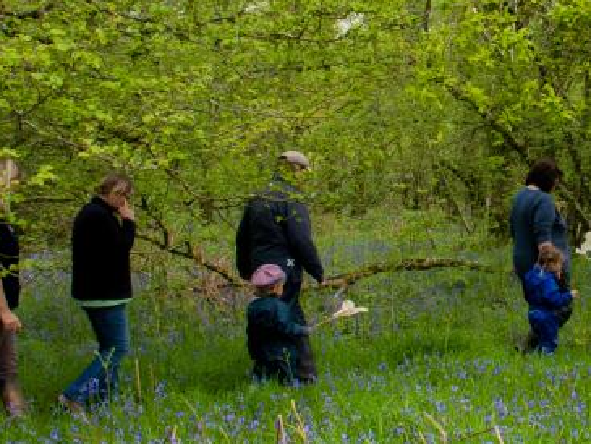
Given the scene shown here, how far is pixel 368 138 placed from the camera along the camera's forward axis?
35.0 ft

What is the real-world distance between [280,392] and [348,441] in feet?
5.46

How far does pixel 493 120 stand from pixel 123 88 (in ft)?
19.8

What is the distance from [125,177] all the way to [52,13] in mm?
1250

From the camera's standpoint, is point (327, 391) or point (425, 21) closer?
point (327, 391)

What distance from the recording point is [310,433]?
5.72 metres

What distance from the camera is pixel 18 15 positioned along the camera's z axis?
729cm

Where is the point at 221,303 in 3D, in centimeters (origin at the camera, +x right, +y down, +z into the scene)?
(-72, 82, 1034)

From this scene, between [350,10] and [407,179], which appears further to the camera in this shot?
[407,179]

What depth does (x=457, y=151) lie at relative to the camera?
13589 mm

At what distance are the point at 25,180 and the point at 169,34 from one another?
1.78 metres

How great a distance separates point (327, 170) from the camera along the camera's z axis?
9710 millimetres

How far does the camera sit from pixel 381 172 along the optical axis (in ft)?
42.0

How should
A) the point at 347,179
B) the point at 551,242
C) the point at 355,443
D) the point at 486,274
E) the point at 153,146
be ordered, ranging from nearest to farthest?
the point at 355,443 < the point at 153,146 < the point at 551,242 < the point at 347,179 < the point at 486,274

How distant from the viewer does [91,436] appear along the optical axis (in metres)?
6.00

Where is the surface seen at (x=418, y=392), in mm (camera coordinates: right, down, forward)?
(827, 1136, 6513)

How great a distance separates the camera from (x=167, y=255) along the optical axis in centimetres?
991

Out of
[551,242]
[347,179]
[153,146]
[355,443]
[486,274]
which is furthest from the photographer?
[486,274]

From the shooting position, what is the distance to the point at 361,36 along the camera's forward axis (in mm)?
8821

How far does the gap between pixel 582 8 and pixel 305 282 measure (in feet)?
15.9

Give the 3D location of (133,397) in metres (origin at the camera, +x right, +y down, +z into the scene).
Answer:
(-1.11, 1.23, 7.35)

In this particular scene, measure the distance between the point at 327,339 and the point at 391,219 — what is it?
3.67 meters

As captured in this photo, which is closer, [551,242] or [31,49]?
[31,49]
